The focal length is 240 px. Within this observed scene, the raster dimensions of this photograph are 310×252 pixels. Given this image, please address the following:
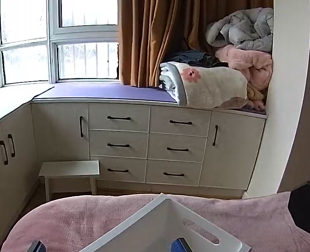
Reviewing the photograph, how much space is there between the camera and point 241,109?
142.9 cm

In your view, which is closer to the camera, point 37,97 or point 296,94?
point 296,94

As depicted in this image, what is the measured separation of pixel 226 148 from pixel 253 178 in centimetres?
30.7

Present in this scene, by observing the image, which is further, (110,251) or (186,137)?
(186,137)

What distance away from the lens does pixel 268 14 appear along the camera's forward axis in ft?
4.445

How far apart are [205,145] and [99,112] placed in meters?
0.661

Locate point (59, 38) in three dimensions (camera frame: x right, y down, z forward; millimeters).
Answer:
(-716, -746, 1770)

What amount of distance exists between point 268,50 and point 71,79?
1.518m

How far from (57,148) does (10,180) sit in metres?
0.414

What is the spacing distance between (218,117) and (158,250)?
1104mm

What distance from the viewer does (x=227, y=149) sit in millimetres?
1488

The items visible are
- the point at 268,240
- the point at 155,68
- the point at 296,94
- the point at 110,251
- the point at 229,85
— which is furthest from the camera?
the point at 155,68

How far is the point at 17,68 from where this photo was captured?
1.870 metres

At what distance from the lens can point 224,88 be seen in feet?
4.402

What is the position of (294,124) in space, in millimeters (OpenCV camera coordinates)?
(730, -50, 1121)

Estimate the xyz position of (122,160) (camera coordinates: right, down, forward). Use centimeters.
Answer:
(-20.1, 21.2, 148.1)

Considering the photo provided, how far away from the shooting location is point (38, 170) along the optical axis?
141.8 centimetres

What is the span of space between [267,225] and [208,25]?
1.545 metres

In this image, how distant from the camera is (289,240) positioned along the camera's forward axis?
43.6cm

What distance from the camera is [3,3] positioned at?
5.427ft

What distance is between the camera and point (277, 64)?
1294mm

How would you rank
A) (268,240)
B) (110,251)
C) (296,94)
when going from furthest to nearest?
(296,94) > (268,240) > (110,251)

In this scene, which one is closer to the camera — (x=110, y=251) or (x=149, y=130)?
(x=110, y=251)
